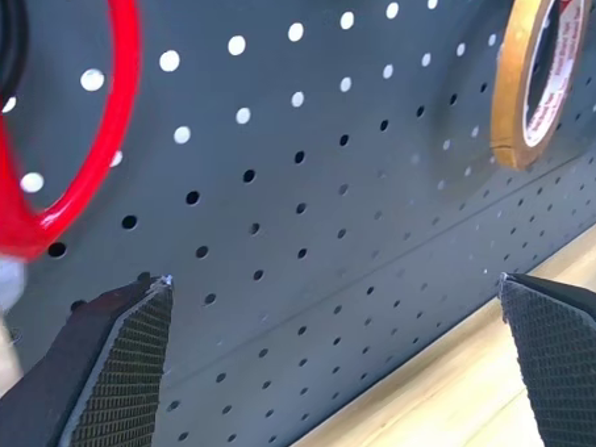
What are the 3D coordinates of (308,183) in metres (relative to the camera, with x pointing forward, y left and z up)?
(0.204, -0.004, 0.016)

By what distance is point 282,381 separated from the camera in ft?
0.84

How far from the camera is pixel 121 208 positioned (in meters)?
0.16

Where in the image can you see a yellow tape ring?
(517, 72)

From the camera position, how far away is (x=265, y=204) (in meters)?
0.20

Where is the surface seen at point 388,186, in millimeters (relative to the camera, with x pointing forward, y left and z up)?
(239, -41, 17)

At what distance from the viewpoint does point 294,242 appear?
215 mm

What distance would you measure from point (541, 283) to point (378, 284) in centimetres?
17.9

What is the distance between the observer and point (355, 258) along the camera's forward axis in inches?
9.76

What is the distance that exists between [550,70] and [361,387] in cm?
20.6

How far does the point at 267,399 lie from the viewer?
0.26 meters

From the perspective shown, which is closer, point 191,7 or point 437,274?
point 191,7

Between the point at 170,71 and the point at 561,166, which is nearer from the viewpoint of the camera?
the point at 170,71

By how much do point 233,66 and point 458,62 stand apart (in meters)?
0.12

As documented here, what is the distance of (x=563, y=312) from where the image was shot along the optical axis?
0.08 meters

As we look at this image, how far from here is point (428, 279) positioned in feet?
1.01

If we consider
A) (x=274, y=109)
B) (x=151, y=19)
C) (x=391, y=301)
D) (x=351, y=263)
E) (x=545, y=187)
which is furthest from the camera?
(x=545, y=187)

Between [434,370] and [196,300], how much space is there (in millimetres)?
201
